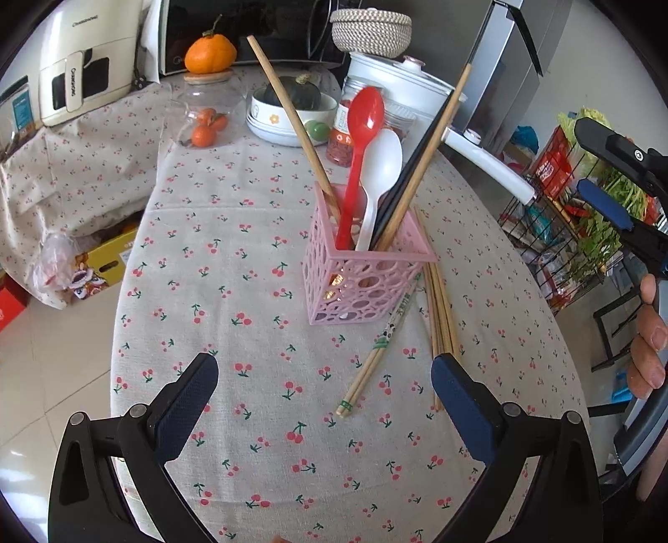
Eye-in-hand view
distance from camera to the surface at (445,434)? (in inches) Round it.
Roughly 7 inches.

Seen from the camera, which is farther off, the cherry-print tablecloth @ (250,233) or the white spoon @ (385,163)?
The cherry-print tablecloth is more distant.

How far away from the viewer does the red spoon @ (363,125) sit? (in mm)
The depth is 159 millimetres.

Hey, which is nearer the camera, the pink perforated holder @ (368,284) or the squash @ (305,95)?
It's the pink perforated holder.

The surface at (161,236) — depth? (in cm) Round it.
The camera is 24 centimetres from the surface at (161,236).

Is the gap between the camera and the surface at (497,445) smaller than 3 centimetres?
Nope.

